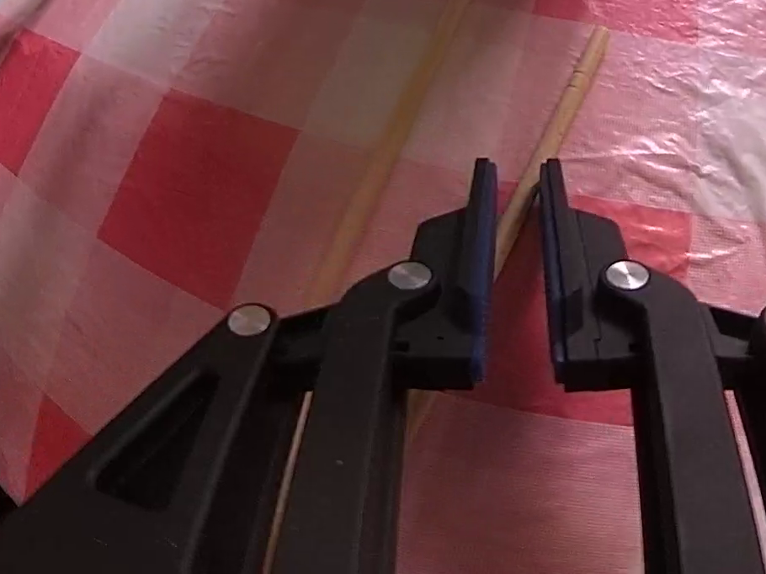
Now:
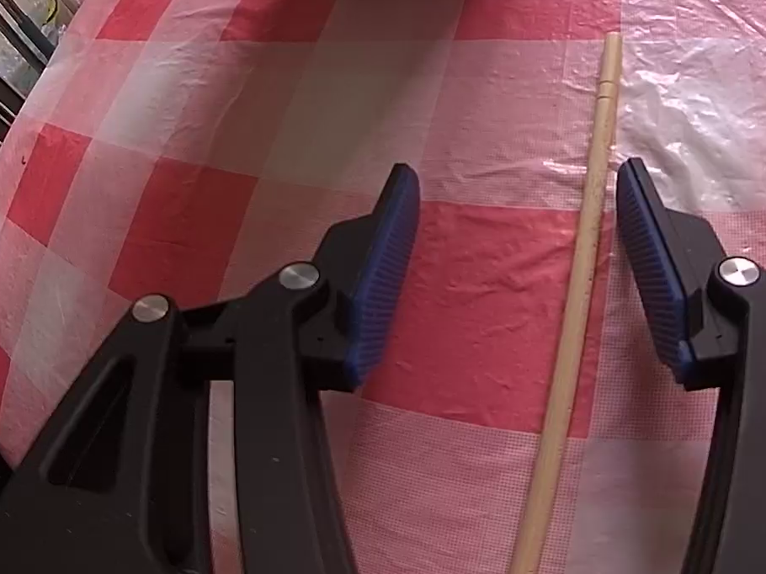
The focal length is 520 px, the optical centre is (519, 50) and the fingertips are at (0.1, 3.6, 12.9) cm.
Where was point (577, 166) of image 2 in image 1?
[660, 164]
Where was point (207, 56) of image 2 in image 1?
out of view
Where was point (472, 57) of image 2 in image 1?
[552, 36]
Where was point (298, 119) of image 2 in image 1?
[352, 70]
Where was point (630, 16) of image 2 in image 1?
[706, 25]
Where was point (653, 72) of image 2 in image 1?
[728, 84]
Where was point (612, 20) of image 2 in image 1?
[690, 25]
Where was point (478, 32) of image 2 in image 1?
[558, 10]
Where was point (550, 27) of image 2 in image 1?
[632, 20]
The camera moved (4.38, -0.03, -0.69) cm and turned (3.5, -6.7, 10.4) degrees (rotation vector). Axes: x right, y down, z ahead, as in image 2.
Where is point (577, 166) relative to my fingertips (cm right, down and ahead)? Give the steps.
Same point in image 1: (660, 164)
Lens distortion: small
Without the rotation = (660, 164) rotated by (-3.5, 6.7, -10.4) degrees = (753, 168)
Disparity in x = 753 - 577 = 176 px
Pixels from centre = 753 - 519 = 234 px
Depth = (focal length · move right - pixels from centre · move ahead) / disparity = (520 · 4.38 - 234 · (-0.69)) / 176 = (2277.6 - (-161.46)) / 176 = 2439.06 / 176 = 13.9 cm
Right of the camera = (x - centre x) · depth / focal length = (577 - 519) · 13.9 / 520 = 1.6 cm
Down from the camera = (y - centre y) · depth / focal length = (166 - 50) · 13.9 / 520 = 3.1 cm
From the fingertips = (right, down, depth) - fingertips = (1.6, 3.1, 13.9) - (0.1, 3.6, 12.9) = (1.5, -0.5, 1.0) cm
Between the fingers? maybe
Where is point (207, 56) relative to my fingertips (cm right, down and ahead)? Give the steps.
Same point in image 1: out of view, so can't triangulate
Depth ≈ 19.0 cm
Right of the camera ≈ -13.1 cm
Down from the camera ≈ 0.3 cm
From the fingertips = (right, down, depth) - fingertips = (-13.1, 0.3, 19.0) - (0.1, 3.6, 12.9) = (-13.2, -3.3, 6.1) cm
Between the fingers? no
